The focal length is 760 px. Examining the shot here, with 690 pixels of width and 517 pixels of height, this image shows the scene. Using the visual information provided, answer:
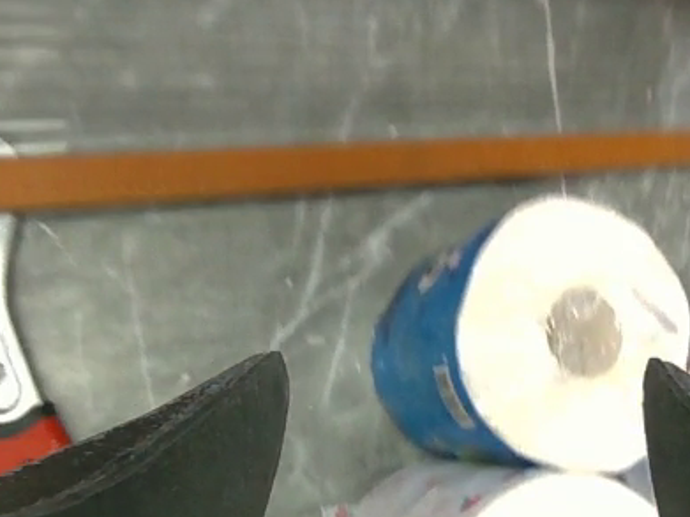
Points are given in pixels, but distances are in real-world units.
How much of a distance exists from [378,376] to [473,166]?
0.371 feet

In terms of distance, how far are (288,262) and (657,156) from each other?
21.7 cm

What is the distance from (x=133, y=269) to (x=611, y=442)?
8.39 inches

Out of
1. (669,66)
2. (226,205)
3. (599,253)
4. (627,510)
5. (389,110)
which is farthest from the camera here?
(669,66)

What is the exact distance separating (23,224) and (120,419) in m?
0.088

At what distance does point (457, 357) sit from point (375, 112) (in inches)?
6.51

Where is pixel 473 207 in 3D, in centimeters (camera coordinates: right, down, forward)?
(6.9, -2.7, 40.0)

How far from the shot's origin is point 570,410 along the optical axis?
28.0 centimetres

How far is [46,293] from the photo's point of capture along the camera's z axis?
0.337 m

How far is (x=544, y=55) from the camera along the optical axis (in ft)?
1.414

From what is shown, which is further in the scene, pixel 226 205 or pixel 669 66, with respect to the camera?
pixel 669 66

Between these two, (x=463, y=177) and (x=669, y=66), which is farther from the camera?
(x=669, y=66)

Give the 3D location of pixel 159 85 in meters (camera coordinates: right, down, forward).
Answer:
(-0.080, -0.077, 0.365)

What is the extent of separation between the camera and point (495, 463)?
0.988 ft

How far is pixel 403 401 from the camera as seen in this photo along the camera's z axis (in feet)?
1.109

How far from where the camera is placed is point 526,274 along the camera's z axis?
28.5cm

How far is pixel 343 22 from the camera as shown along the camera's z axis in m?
0.398

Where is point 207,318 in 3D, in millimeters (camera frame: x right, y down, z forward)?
(-58, 27, 352)

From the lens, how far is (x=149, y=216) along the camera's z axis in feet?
1.162

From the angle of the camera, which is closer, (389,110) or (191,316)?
(191,316)

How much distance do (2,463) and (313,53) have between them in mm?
225

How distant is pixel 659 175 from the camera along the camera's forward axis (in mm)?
441

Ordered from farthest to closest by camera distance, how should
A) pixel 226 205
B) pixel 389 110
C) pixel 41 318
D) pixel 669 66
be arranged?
1. pixel 669 66
2. pixel 389 110
3. pixel 226 205
4. pixel 41 318
